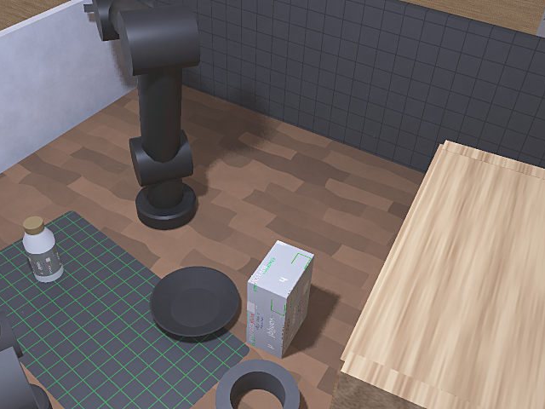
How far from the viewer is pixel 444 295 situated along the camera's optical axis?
398 millimetres

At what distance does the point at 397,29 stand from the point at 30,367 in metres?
0.860

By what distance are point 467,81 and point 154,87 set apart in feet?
1.940

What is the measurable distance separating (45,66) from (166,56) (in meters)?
0.563

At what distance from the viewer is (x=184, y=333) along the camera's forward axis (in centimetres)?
87.6

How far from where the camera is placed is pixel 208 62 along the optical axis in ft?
4.521

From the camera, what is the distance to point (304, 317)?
3.037 feet

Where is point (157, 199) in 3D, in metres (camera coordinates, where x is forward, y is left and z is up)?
(1.050, 0.211, 0.009)

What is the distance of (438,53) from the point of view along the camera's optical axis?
3.487 ft

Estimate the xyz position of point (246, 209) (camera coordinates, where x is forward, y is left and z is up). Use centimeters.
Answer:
(112.5, 5.1, -0.9)

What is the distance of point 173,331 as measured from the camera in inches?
34.45

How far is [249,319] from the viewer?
0.850 metres

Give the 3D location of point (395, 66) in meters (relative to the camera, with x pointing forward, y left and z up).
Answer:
(1.124, -0.244, 0.274)

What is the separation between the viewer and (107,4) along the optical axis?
0.976m

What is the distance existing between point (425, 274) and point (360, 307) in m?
0.558

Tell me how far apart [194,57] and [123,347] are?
449 millimetres

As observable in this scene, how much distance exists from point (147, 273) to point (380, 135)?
581 mm

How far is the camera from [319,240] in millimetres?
1068
